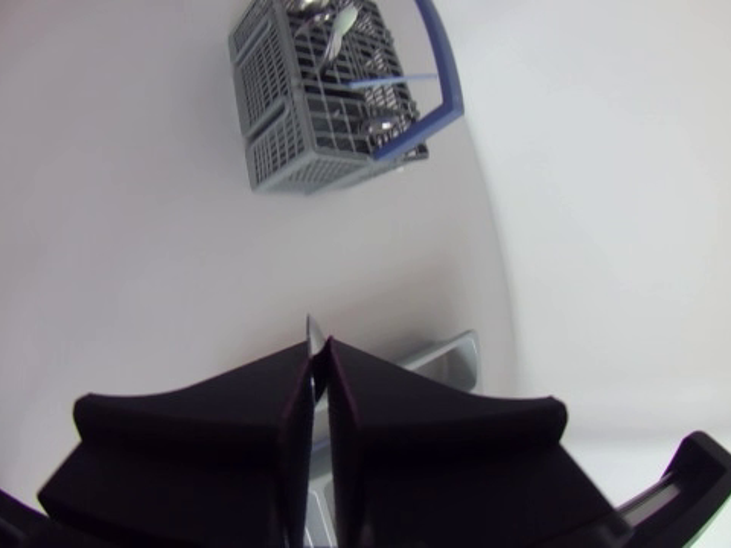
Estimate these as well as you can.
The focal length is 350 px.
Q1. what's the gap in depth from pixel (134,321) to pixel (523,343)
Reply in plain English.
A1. About 45.4cm further away.

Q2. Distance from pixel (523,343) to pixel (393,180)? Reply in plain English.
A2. Somewhere around 47.5cm.

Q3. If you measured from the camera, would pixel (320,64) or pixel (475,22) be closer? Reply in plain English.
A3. Looks like pixel (320,64).

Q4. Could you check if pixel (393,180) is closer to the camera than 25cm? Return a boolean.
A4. false

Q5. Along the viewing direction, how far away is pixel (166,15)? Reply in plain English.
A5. Estimated at 26.6cm.

